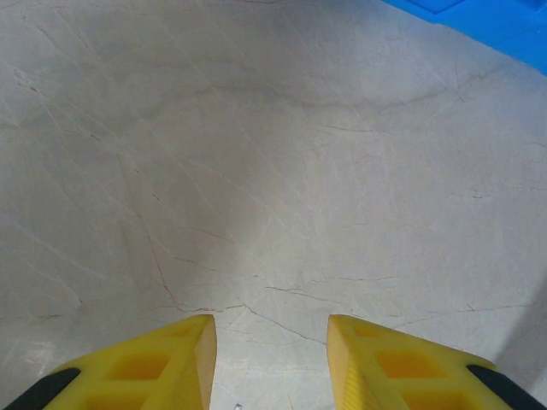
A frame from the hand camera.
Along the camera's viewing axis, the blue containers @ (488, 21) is 16.9 cm out.
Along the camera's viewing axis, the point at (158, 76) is 16.4 cm out.
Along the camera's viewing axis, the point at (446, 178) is 21.9 cm out.
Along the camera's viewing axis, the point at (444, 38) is 21.0 cm out.
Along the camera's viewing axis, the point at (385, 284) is 21.3 cm out.
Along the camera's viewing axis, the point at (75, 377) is 6.0 cm out.
